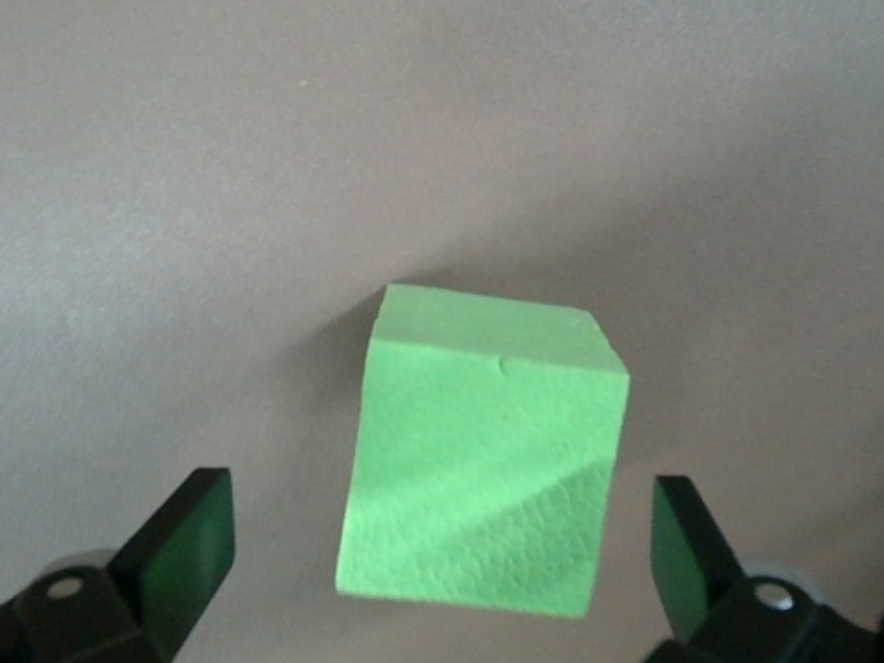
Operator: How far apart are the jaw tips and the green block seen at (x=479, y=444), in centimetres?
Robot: 3.0
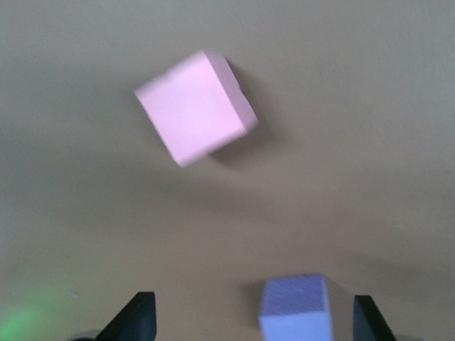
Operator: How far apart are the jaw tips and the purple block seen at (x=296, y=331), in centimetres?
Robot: 14.5
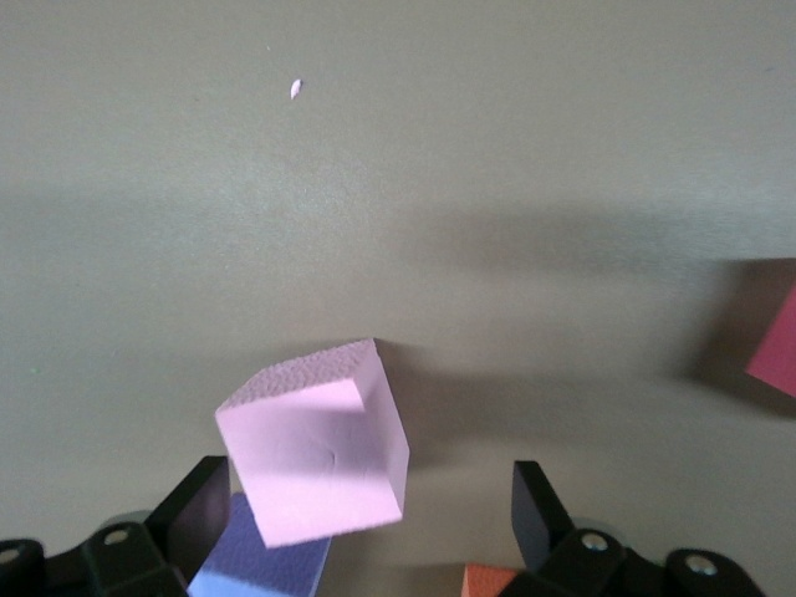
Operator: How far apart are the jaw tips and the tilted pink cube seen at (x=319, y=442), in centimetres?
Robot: 3.3
